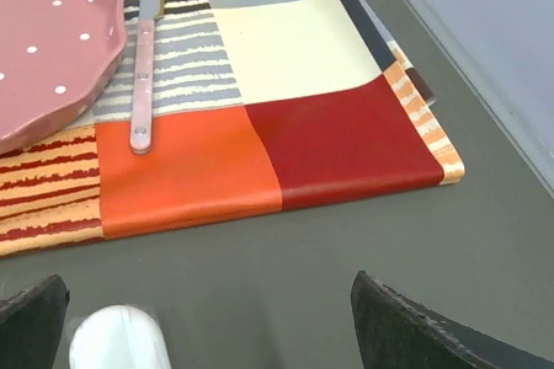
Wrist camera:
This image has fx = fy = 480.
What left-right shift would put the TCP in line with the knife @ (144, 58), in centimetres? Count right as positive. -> -4.5
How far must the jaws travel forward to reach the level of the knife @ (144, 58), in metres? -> 0.199
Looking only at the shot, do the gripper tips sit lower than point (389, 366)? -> no
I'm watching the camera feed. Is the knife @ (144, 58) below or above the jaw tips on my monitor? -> above
